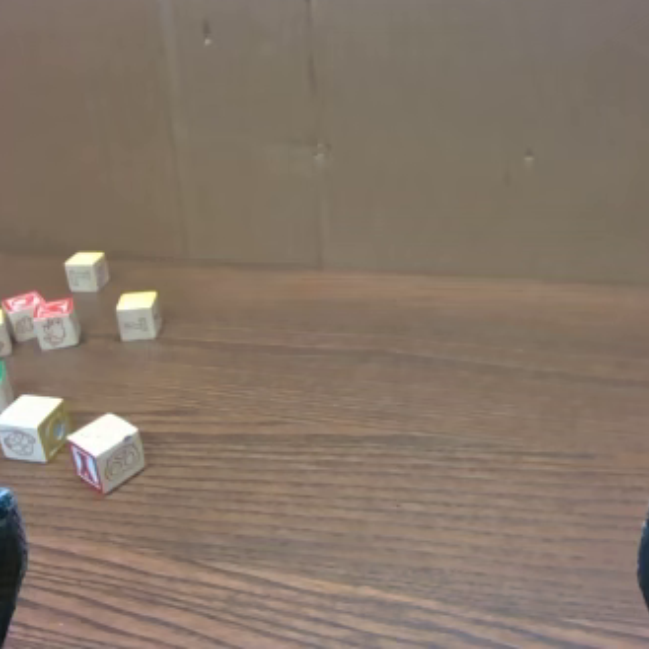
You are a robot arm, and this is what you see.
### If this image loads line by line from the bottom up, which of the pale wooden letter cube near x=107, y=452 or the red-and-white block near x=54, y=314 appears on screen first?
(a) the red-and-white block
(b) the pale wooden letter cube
b

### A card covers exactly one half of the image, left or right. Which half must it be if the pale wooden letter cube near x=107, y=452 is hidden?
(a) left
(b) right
a

